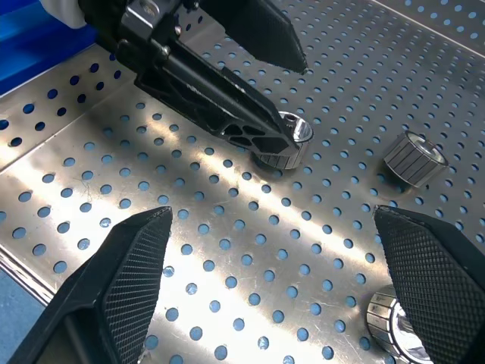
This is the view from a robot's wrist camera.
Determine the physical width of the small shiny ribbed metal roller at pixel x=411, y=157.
3.2cm

